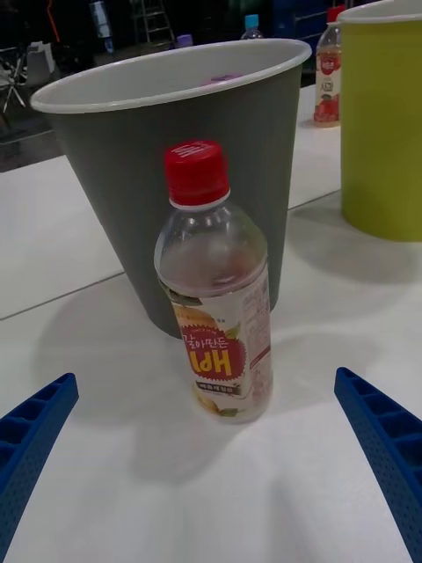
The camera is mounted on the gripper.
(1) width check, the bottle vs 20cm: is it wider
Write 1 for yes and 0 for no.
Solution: 0
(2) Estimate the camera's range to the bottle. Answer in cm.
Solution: 18.8cm
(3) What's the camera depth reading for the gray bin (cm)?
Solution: 22.8cm
